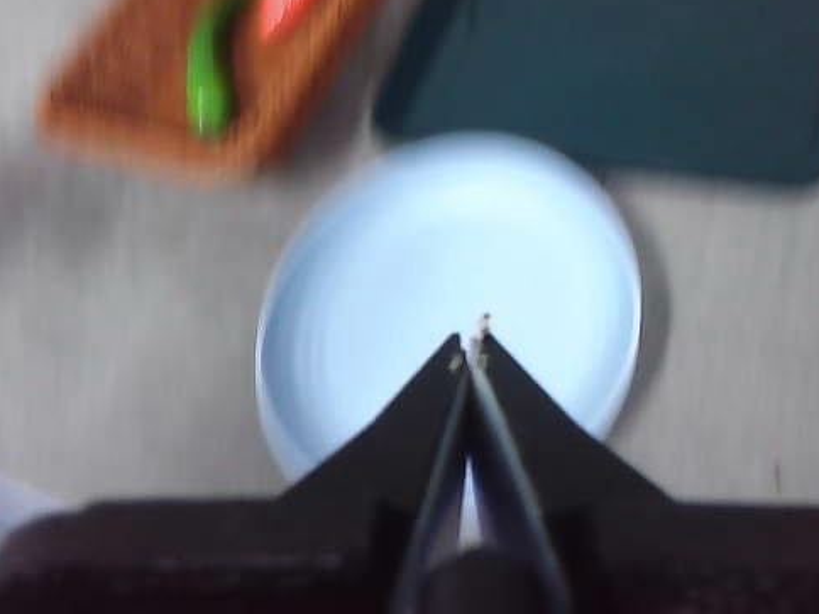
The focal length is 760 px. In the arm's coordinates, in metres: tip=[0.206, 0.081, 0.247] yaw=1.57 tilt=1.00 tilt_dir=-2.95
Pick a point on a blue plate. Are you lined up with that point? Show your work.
Blue plate: pixel (442, 261)
Going straight down, the gripper lands at: (636, 596)
Error right in the image ~ -0.085 m
Error up in the image ~ 0.167 m
Image right, in the arm's axes = (cos(yaw), sin(yaw)) = (cos(1.57), sin(1.57)) = (0.001, 1.000)
Image up, in the arm's axes = (-sin(yaw), cos(yaw)) = (-1.000, 0.001)
Move = error right * image right + error up * image up = -0.085 * (0.001, 1.000) + 0.167 * (-1.000, 0.001) = (-0.167, -0.085) m
New position = tip + move = (0.206, 0.081) + (-0.167, -0.085) = (0.039, -0.004) m
Distance to move = sqrt((-0.167)**2 + (-0.085)**2) = 0.187 m
Lined up (within 0.02 m)? 0.187 >= 0.02, so no
